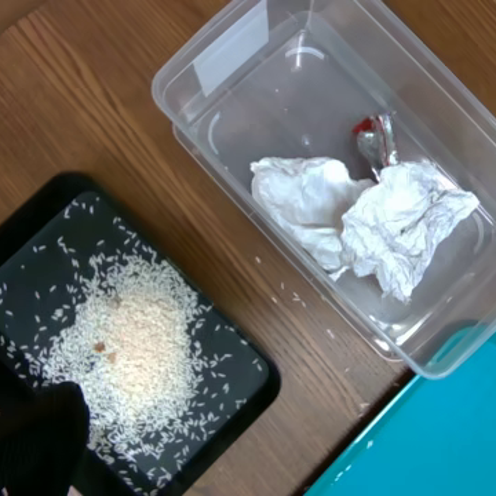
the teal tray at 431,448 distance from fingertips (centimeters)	39.1
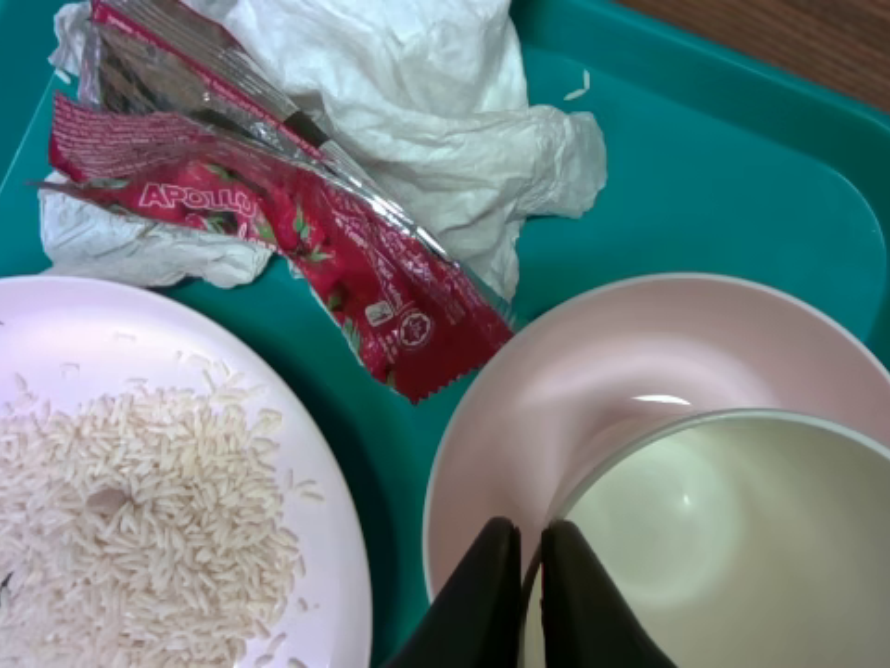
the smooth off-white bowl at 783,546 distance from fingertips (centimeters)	6.5
